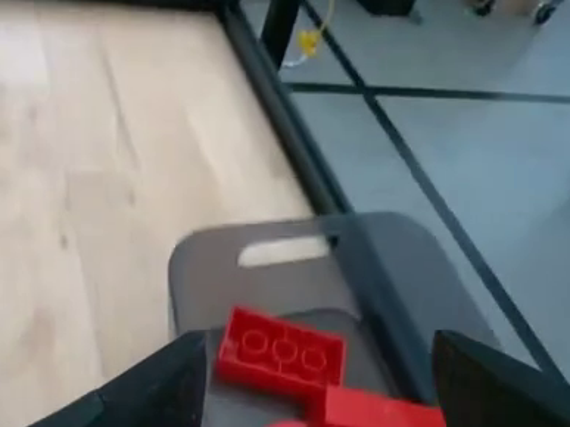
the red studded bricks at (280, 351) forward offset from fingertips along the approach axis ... 0.117 m
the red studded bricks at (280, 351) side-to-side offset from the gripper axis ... 0.007 m to the left
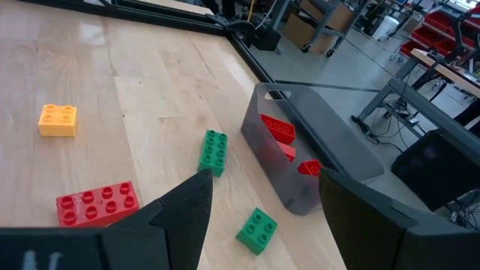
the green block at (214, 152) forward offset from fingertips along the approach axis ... 0.196 m
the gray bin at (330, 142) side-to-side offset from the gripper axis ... 0.137 m to the right
